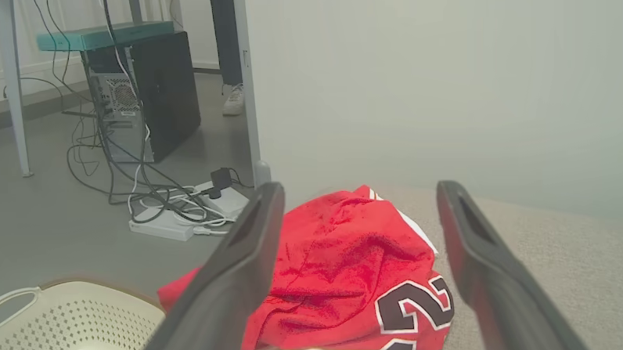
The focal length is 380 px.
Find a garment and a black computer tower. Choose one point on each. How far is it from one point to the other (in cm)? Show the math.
Garment: pixel (358, 298), depth: about 29.9 cm
Black computer tower: pixel (156, 61), depth: about 159.9 cm
Gap across the image: about 103.8 cm
Depth gap = 159.9 - 29.9 = 130.0 cm
Total distance = sqrt(gap across the image^2 + depth gap^2) = sqrt(103.8^2 + 130.0^2) = 166.4 cm
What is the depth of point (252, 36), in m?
0.843
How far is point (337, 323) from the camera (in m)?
0.289
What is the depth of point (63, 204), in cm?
135.3
